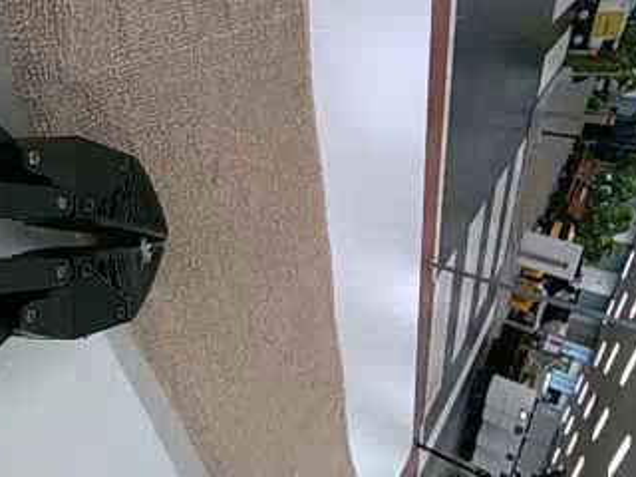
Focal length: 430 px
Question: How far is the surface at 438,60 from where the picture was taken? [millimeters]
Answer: It's roughly 2696 millimeters from the lens.

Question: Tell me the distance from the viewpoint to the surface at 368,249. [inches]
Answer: Depth: 17.9 inches.

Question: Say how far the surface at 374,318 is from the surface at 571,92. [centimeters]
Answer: About 922.1 centimeters apart.

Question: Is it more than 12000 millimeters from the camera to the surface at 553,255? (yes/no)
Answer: No

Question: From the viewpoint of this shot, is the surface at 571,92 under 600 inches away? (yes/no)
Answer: Yes

